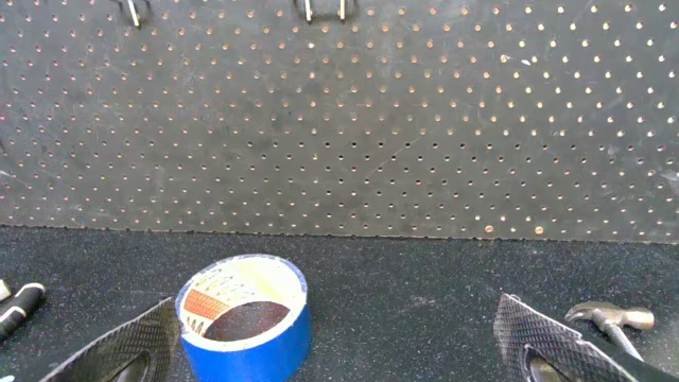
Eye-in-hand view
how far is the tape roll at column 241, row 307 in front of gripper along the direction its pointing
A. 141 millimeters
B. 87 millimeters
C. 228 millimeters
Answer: A
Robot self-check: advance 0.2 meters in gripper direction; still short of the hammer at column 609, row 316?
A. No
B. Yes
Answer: A
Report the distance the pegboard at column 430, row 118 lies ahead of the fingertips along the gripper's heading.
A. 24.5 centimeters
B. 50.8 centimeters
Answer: A
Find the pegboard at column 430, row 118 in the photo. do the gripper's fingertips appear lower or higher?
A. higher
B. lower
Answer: B
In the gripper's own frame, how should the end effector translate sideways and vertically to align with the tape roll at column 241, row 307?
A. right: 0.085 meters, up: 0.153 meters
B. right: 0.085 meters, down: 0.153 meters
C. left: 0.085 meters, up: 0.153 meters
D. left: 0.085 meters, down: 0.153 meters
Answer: D
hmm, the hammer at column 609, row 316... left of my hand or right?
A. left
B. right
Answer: B
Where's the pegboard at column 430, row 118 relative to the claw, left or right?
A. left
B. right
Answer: B
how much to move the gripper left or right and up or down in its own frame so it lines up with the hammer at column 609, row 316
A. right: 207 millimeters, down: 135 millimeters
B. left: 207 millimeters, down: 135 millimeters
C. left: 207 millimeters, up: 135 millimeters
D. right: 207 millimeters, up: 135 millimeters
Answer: A
